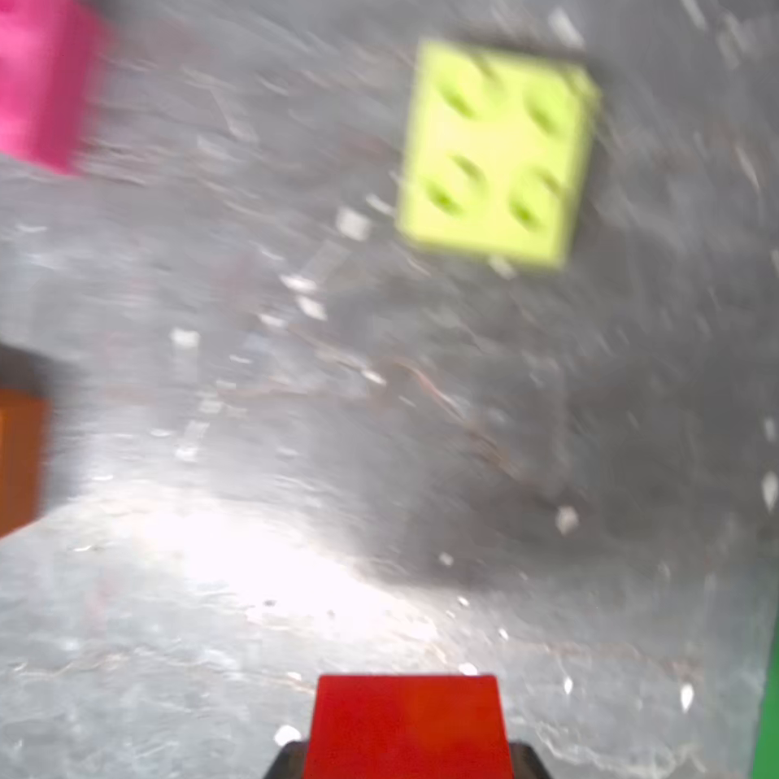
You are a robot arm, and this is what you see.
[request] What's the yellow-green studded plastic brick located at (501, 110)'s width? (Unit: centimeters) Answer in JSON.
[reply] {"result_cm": 3.5}
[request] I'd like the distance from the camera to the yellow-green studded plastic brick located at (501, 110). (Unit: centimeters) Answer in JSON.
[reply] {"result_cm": 10.4}
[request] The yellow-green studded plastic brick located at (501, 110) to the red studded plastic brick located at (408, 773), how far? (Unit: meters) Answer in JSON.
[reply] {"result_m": 0.108}
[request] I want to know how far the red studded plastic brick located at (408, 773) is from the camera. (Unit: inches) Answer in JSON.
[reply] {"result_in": 3.1}
